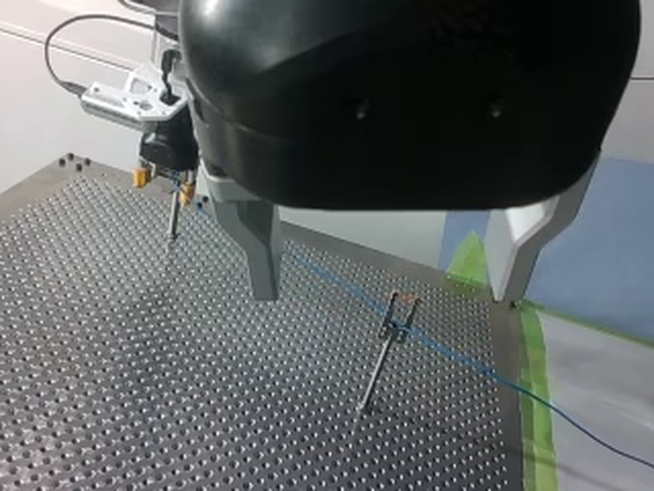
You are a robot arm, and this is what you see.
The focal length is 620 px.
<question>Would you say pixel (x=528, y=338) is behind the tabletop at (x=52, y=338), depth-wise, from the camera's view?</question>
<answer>Yes</answer>
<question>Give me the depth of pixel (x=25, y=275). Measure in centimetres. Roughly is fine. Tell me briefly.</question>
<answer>Pixel (x=25, y=275) is at a depth of 79 centimetres.</answer>
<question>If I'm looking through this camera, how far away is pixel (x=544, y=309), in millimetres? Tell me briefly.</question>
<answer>The range from the camera to pixel (x=544, y=309) is 1064 millimetres.</answer>
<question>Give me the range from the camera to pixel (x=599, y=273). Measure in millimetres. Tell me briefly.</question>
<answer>The camera is separated from pixel (x=599, y=273) by 1229 millimetres.</answer>
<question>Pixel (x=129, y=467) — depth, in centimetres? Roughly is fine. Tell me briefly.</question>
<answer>Pixel (x=129, y=467) appears at a camera distance of 59 centimetres.</answer>
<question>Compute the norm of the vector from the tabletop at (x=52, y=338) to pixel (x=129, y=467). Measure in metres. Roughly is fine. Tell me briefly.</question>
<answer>The distance of the tabletop at (x=52, y=338) from pixel (x=129, y=467) is about 0.20 metres.</answer>
